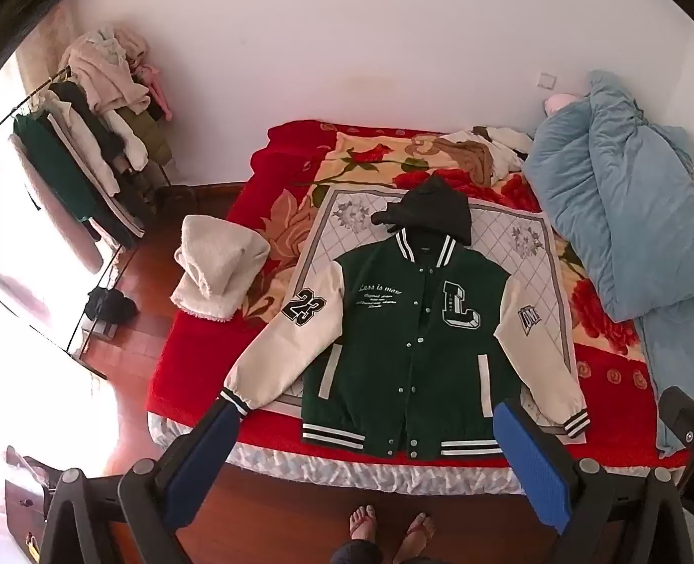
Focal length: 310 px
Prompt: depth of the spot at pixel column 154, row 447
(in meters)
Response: approx. 0.972 m

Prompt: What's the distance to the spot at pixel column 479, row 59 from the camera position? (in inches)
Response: approx. 38.7 in

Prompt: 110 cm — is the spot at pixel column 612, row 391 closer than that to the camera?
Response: yes

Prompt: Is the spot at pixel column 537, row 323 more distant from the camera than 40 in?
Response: no

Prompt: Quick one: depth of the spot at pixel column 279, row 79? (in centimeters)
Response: approx. 122.8 cm

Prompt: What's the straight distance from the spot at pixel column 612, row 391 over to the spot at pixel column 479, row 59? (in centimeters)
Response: approx. 137.6 cm

